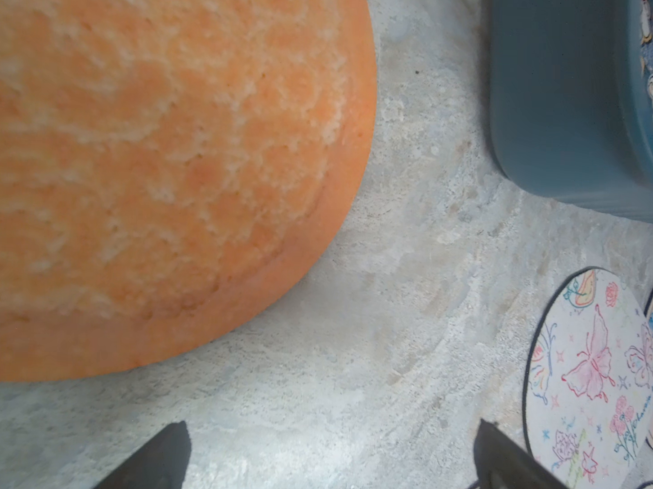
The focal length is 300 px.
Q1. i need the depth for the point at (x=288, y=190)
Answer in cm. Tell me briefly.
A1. The point at (x=288, y=190) has a depth from the camera of 11.7cm.

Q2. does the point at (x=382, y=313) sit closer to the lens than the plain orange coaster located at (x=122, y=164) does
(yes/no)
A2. no

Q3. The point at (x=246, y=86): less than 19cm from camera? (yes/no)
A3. yes

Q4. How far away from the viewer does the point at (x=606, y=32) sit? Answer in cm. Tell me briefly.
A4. Measured from the camera, the point at (x=606, y=32) is 11.7cm away.

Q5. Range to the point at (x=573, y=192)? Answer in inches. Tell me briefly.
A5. The depth of the point at (x=573, y=192) is 6.1in.

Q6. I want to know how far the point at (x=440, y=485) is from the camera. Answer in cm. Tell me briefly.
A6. From the viewpoint of this photo, the point at (x=440, y=485) is 15.8cm away.

